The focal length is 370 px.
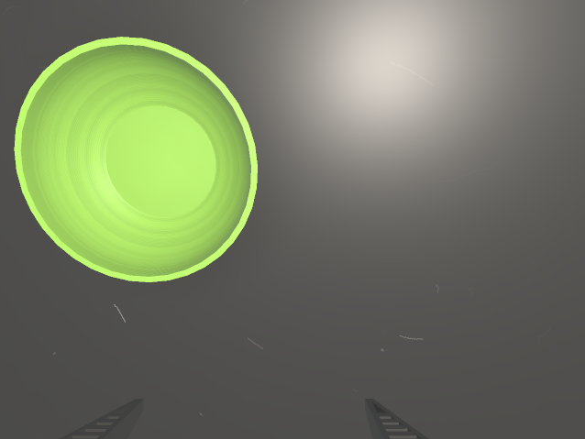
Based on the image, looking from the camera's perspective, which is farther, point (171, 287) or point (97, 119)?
point (171, 287)

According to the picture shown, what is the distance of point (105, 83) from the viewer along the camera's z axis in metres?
0.183

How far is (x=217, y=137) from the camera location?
7.74 inches

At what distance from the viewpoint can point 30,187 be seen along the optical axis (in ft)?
0.580

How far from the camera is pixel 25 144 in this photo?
0.173m

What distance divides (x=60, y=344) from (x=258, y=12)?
0.230 meters

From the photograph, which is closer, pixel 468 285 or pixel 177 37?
pixel 177 37

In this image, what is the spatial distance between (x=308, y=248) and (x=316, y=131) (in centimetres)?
6.7

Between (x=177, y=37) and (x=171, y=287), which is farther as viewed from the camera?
(x=171, y=287)

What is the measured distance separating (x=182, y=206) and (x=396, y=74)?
0.136m

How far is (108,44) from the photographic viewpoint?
0.526 ft

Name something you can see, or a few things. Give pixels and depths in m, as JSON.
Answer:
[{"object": "bowl", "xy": [136, 159], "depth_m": 0.203}]

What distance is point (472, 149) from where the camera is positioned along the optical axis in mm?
204

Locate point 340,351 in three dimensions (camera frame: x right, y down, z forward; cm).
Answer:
(3.0, 8.3, 23.3)

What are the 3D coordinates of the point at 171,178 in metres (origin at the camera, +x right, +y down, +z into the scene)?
(-0.067, -0.023, 0.205)

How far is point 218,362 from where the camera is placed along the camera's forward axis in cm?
23.6

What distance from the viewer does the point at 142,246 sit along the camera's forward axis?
0.202 metres

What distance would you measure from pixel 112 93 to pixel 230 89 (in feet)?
0.195
